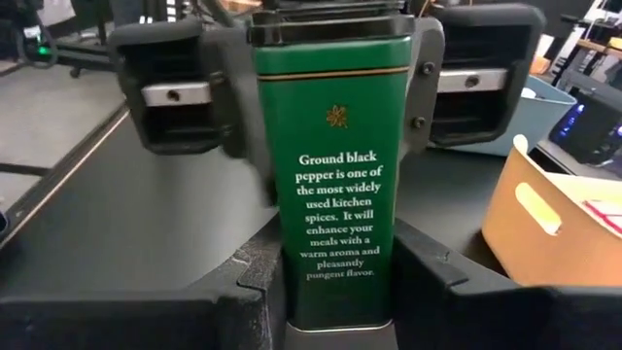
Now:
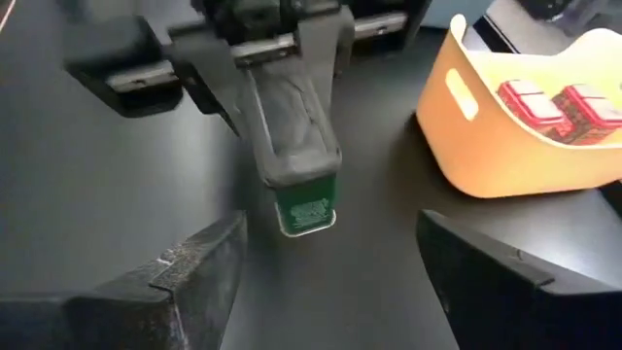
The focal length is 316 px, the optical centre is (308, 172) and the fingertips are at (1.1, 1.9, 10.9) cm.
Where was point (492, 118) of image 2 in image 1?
[581, 231]
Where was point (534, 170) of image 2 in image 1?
out of view
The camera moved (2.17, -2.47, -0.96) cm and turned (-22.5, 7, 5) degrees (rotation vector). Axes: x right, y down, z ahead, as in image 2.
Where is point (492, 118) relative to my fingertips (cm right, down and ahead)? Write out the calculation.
Same point in image 1: (581, 231)
Lens distortion: small
With the camera's turn undone = (581, 231) rotated by (22.5, -7, -5) degrees = (522, 85)
Disparity in y = 85 - 118 = -33 px
Pixels from centre = 85 - 172 = -87 px
Depth = (focal length * move down - pixels from centre * move ahead) / disparity = (316 * (-2.47) - (-87) * (-0.96)) / (-33) = (-780.52 - 83.52) / (-33) = -864.04 / (-33) = 26.2 cm
Right of the camera ~ 15.4 cm
Down from the camera ~ -4.6 cm
From the fingertips = (right, down, depth) - fingertips = (15.4, -4.6, 26.2) - (1.1, 1.9, 10.9) = (14.3, -6.5, 15.3) cm
Is that point where the fingertips would close? no
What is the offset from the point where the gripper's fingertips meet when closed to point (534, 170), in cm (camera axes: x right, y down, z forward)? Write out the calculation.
Same point in image 1: out of view, so can't triangulate
Depth by eye ~ 28.8 cm
Right of the camera ~ 20.8 cm
Down from the camera ~ -0.2 cm
From the fingertips = (right, down, depth) - fingertips = (20.8, -0.2, 28.8) - (1.1, 1.9, 10.9) = (19.7, -2.1, 17.9) cm
Is that point where the fingertips would close? no
